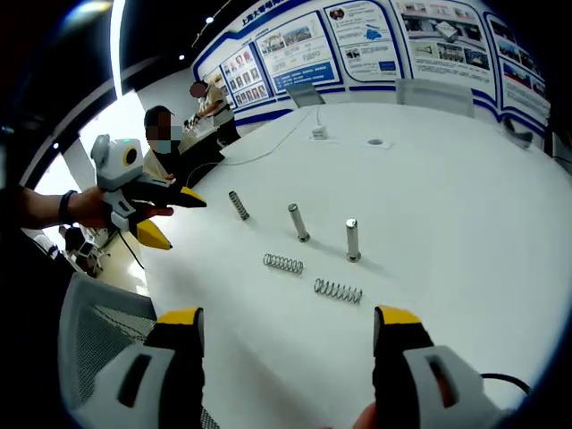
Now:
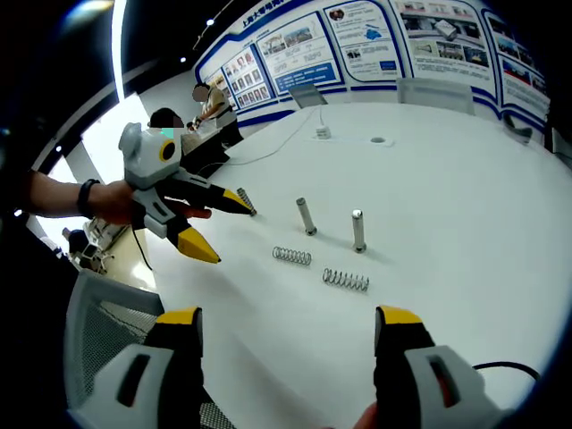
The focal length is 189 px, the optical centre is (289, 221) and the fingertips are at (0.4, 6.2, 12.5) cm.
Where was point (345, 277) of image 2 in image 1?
[337, 288]
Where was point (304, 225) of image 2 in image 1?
[296, 231]
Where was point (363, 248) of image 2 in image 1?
[357, 257]
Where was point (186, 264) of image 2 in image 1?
[178, 267]
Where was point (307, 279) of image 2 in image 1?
[298, 288]
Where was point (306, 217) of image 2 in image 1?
[298, 223]
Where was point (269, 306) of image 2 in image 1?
[261, 313]
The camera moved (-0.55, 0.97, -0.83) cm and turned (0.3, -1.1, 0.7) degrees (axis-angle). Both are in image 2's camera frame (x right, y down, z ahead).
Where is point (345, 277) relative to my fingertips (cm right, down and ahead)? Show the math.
In image 1: (337, 288)
Lens distortion: small
With the camera's turn undone = (337, 288) rotated by (-0.3, 1.1, -0.7) degrees = (342, 289)
Parallax in y = 289 − 277 = 12 px
Pixels from centre = 289 − 221 = 68 px
Depth = (focal length × move down − pixels from centre × move ahead) ÷ parallax = (189 × 0.97 − 68 × (-0.83)) ÷ 12 = (183.33 − (-56.44)) ÷ 12 = 239.77 ÷ 12 = 20.0 cm
Right of the camera ≈ 6.3 cm
Down from the camera ≈ 6.3 cm
From the fingertips = (right, down, depth) − fingertips = (6.3, 6.3, 20.0) − (0.4, 6.2, 12.5) = (5.9, 0.1, 7.5) cm
Would the fingertips close on that exact spot? no
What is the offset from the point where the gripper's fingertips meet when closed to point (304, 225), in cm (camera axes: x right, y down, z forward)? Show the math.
In image 1: (296, 231)
Lens distortion: small
With the camera's turn undone = (296, 231) rotated by (-0.3, 1.1, -0.7) degrees = (300, 232)
Parallax in y = 232 − 225 = 7 px, too small to triangulate
Estimated depth ≈ 28.2 cm
Right of the camera = (x − centre x) × depth ÷ focal length = (304 − 289) × 28.2 ÷ 189 = 2.2 cm
Down from the camera = (y − centre y) × depth ÷ focal length = (225 − 221) × 28.2 ÷ 189 = 0.6 cm
From the fingertips = (right, down, depth) − fingertips = (2.2, 0.6, 28.2) − (0.4, 6.2, 12.5) = (1.8, -5.6, 15.7) cm
Would the fingertips close on that exact spot? no
